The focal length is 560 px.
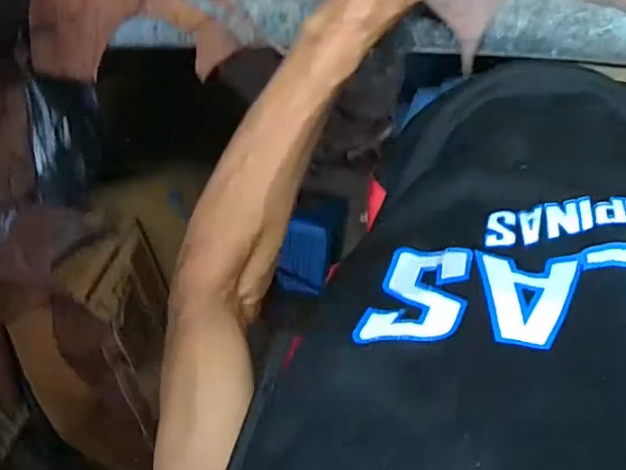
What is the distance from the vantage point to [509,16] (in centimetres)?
40.8

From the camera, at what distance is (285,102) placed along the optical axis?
1.250 ft

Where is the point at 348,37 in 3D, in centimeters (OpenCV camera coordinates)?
(2.2, -13.7, 37.3)

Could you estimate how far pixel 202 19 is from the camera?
48.9 centimetres

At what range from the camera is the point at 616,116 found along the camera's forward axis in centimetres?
32.9

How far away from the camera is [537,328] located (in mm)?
233

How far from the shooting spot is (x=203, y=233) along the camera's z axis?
39.9 cm

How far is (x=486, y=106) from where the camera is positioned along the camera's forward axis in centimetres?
39.7

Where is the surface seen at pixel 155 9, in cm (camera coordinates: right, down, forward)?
(-16.6, -20.5, 49.9)

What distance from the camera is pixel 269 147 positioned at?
0.39 m

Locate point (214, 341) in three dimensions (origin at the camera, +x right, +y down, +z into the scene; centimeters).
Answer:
(-6.3, 6.6, 33.9)

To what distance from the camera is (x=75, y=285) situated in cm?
104.8
